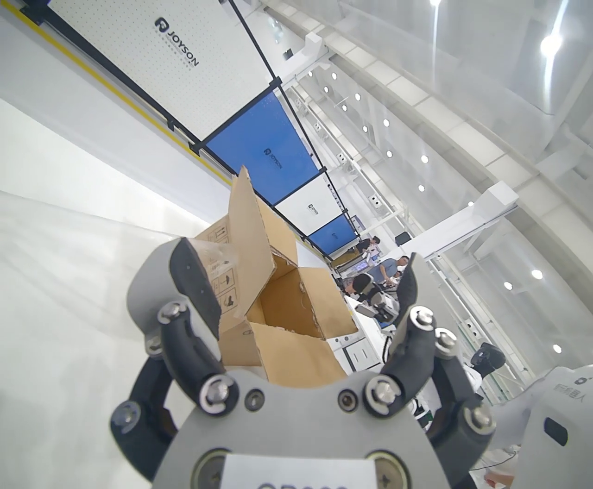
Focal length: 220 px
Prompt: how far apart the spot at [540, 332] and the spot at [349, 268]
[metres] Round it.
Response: 5.1

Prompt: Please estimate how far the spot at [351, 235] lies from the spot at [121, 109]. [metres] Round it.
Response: 4.6

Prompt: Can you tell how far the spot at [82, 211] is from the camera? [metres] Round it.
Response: 0.4

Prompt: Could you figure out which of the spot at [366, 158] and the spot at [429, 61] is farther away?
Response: spot at [366, 158]

